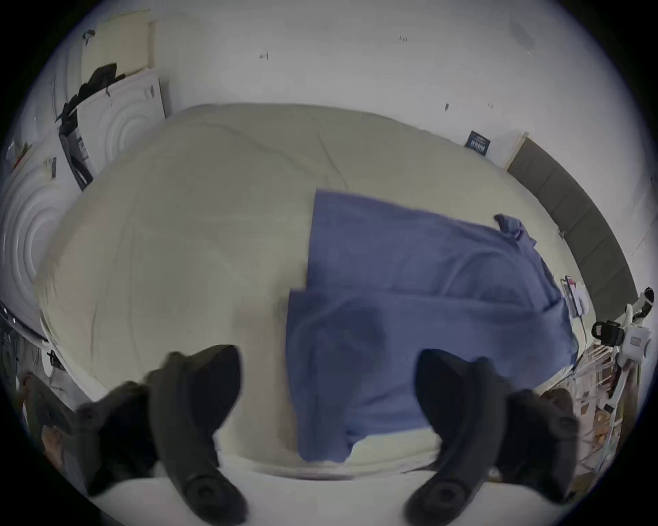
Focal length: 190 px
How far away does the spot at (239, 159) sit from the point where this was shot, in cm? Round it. 34
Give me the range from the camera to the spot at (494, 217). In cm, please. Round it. 38
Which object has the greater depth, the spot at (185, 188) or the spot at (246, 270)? spot at (185, 188)
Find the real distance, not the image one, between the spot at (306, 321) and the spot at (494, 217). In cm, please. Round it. 53
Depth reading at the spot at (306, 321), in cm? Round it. 19
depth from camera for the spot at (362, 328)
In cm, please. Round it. 19
